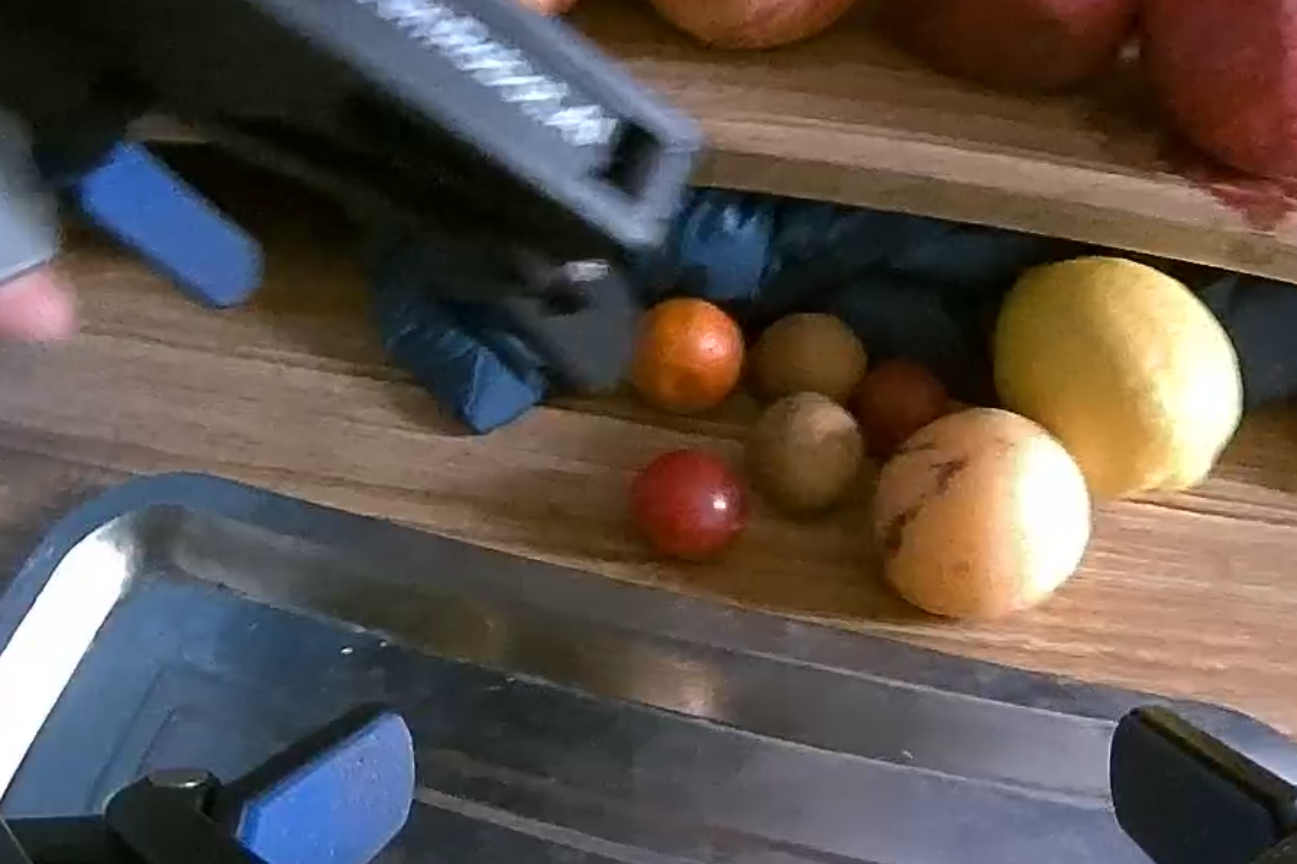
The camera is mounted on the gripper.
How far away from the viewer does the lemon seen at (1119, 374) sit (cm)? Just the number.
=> 23.4
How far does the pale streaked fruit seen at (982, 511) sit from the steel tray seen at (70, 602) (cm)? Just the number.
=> 21.3
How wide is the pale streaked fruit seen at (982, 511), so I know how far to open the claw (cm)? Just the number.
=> 4.8
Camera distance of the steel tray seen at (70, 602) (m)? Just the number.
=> 0.219
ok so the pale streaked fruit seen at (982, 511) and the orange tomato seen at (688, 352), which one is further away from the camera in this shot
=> orange tomato
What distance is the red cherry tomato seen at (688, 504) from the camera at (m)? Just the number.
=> 0.241
